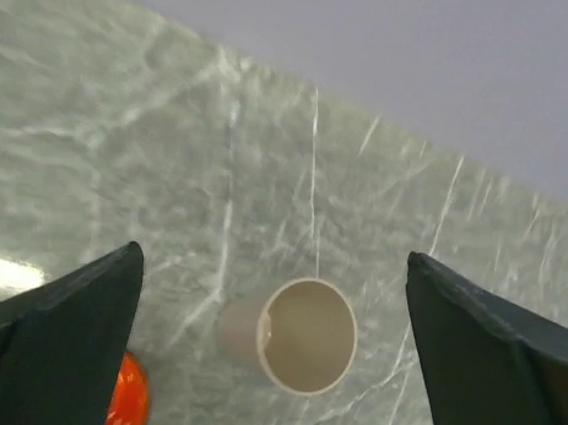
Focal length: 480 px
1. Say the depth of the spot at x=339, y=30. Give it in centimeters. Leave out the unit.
47.3
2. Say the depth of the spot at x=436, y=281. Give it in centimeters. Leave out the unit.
11.8
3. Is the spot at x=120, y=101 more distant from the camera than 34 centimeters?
Yes
